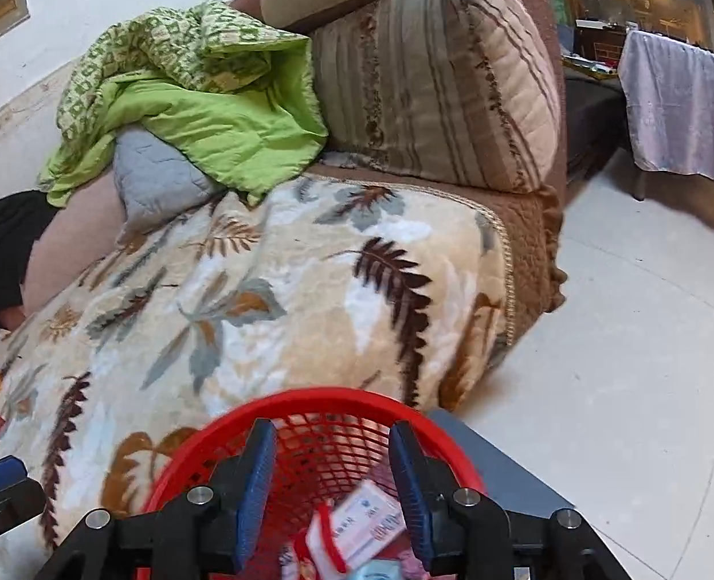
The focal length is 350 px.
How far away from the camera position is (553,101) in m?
0.35

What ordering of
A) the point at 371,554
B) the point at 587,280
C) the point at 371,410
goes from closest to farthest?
the point at 371,410
the point at 371,554
the point at 587,280

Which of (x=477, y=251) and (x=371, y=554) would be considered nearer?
(x=371, y=554)

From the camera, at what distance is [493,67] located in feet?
1.05

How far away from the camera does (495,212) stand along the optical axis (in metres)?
0.39

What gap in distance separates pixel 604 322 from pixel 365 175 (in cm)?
67.3

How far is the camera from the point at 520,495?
0.28 metres

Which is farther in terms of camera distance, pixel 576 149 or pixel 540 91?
pixel 576 149

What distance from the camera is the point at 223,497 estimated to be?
7.0cm

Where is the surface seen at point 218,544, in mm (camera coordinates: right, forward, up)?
(-28, 55, -52)

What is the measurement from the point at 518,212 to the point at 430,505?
40.5cm

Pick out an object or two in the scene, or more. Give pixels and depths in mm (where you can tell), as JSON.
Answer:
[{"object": "white packet", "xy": [371, 521], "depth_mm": 232}, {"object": "green quilt", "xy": [199, 108], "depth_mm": 624}, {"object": "torn red carton", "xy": [320, 544], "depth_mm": 229}, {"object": "striped armrest", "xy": [440, 79], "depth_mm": 384}, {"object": "tiled floor", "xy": [652, 372]}, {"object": "grey cushion", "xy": [153, 177], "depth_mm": 623}]

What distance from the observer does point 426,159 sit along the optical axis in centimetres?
46.5

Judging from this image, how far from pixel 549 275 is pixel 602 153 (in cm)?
144.5

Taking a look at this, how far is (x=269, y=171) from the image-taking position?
2.013 feet

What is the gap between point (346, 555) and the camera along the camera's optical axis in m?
0.23

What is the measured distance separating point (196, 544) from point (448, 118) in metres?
0.47

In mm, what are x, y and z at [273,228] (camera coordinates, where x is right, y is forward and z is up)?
(-106, 442, 81)
